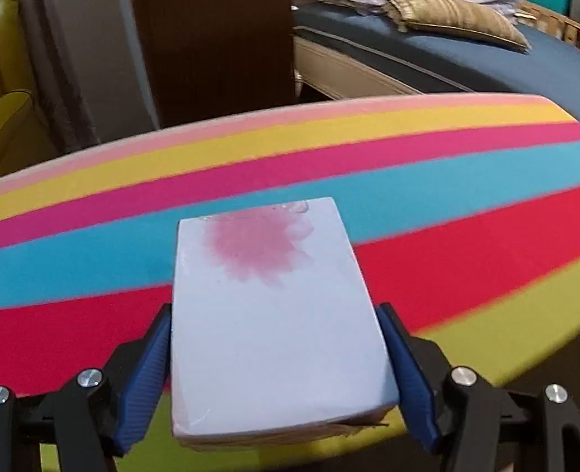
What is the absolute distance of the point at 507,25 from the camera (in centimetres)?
94.6

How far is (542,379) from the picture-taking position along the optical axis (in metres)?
0.135

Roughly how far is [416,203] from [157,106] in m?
0.482

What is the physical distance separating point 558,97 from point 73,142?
189.4 cm

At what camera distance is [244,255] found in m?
0.126

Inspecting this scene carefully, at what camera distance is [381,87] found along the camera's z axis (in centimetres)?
121.8

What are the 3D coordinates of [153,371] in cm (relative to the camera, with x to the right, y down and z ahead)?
(-4.0, 4.1, 9.1)

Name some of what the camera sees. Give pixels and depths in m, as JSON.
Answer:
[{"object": "striped table", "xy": [474, 214], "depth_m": 0.221}]

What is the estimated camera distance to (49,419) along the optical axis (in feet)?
0.204

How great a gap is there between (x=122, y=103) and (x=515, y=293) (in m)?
1.487

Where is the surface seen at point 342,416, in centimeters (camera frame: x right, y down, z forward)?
(1.5, 5.1, 8.7)

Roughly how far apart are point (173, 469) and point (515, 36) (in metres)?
1.514

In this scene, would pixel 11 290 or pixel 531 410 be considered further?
pixel 11 290

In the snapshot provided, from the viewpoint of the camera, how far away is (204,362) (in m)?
0.099

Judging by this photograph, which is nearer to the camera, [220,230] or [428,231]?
[220,230]

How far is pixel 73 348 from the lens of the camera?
16.2 cm

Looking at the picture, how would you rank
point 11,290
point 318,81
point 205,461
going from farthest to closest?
point 318,81 → point 11,290 → point 205,461

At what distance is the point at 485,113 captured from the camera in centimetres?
32.7
